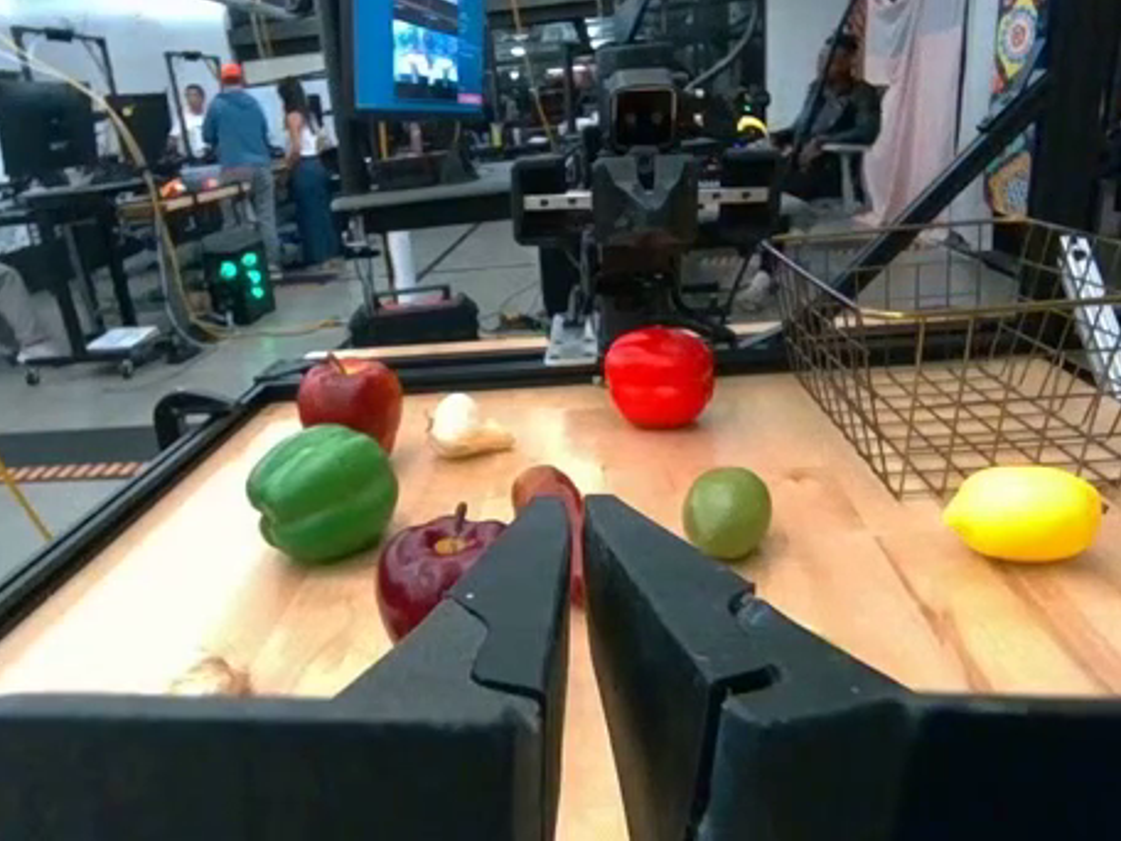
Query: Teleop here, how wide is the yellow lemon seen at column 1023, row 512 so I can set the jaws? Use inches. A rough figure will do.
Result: 2 inches
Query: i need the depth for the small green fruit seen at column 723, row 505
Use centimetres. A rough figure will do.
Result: 44 centimetres
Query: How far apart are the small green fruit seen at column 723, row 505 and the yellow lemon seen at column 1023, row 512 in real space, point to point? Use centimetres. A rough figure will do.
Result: 15 centimetres
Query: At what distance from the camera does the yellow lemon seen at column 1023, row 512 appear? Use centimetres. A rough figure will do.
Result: 40 centimetres
